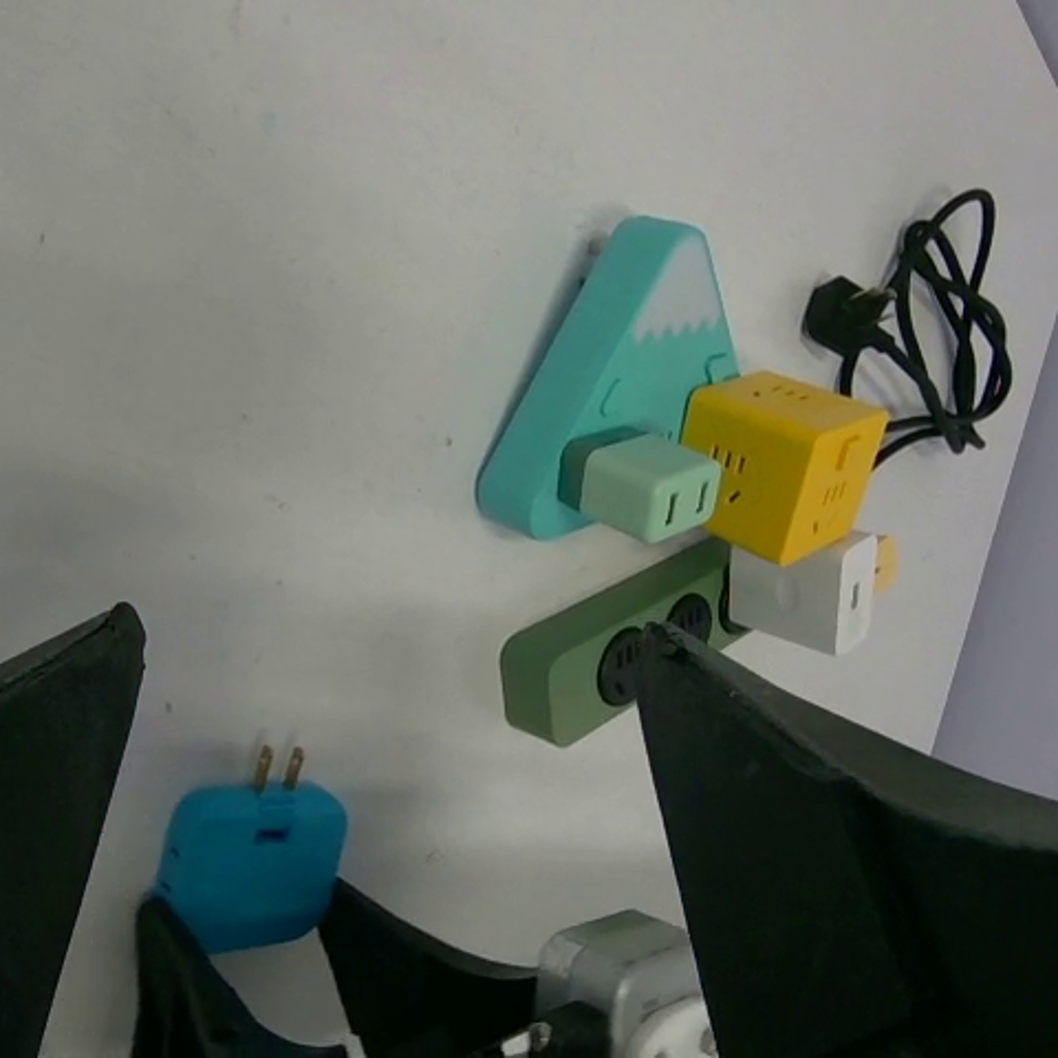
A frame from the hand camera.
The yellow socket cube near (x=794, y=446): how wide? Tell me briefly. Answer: The width across the yellow socket cube near (x=794, y=446) works out to 8.0 centimeters.
